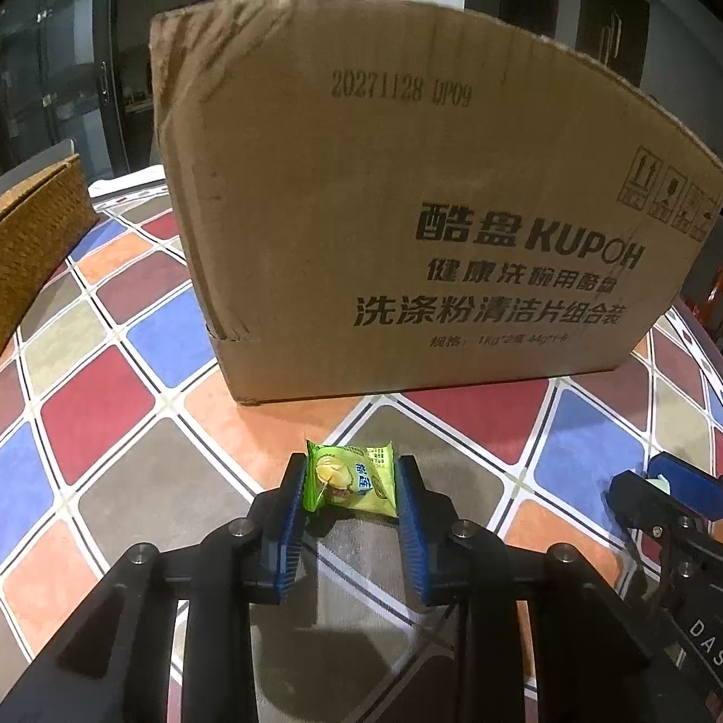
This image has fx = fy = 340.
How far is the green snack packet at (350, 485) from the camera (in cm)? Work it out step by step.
Real span ≈ 2.2 cm
Endpoints: (350, 508), (352, 446)
Span in pixels = √((352 − 350)² + (508 − 446)²) = 62 px
Depth = focal length × real span / span in pixels = 340 × 2.2 / 62 = 12.1 cm
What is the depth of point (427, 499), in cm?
9.2
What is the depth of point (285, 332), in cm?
11.5
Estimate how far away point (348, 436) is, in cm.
14.4
